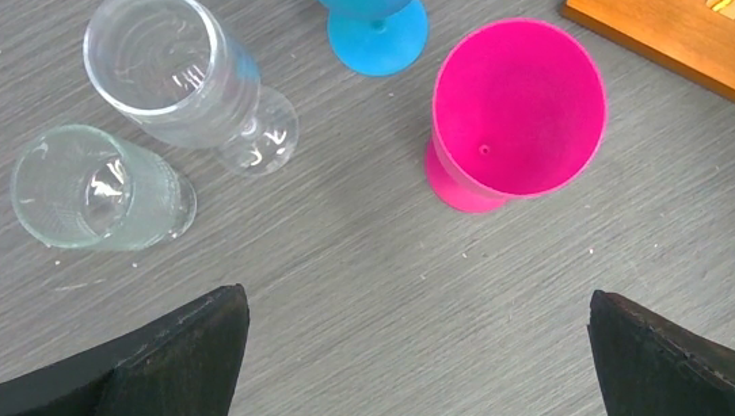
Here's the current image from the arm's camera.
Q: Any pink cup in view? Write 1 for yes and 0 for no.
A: 1
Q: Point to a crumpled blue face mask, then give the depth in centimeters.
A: not in frame
